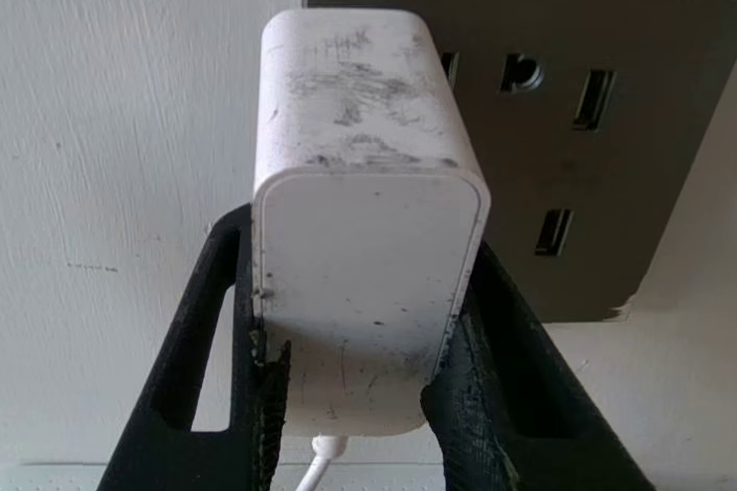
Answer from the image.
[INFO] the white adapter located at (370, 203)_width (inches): 1.2
